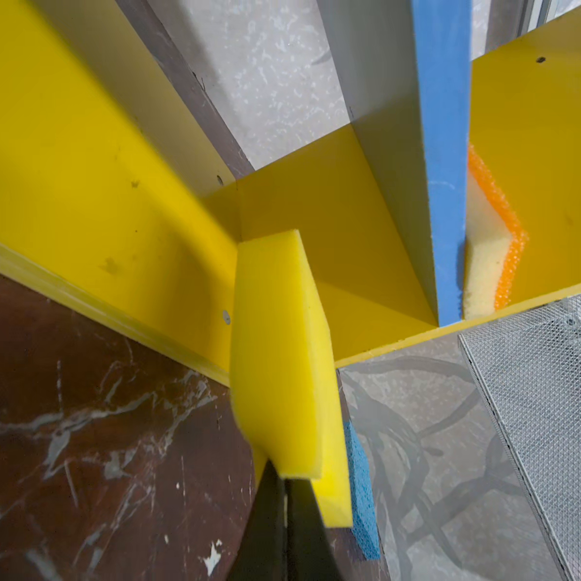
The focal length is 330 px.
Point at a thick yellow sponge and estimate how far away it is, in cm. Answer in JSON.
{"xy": [282, 376], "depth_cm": 8.7}
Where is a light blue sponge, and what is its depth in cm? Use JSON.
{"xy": [360, 477], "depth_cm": 39.2}
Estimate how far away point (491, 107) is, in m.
0.24
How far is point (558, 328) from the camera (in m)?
0.51
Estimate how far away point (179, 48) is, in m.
0.36
